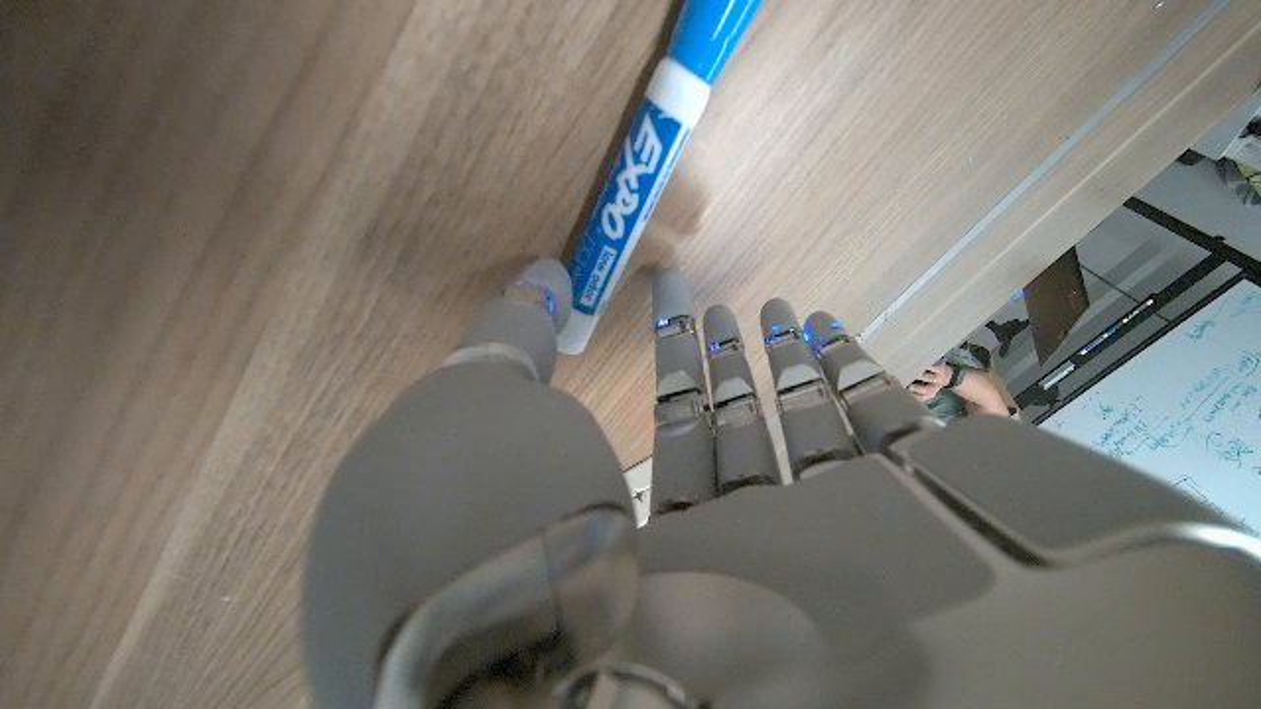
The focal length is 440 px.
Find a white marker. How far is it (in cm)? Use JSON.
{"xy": [641, 160], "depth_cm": 12.0}
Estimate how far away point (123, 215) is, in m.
0.087
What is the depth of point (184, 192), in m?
0.088
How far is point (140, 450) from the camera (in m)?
0.121
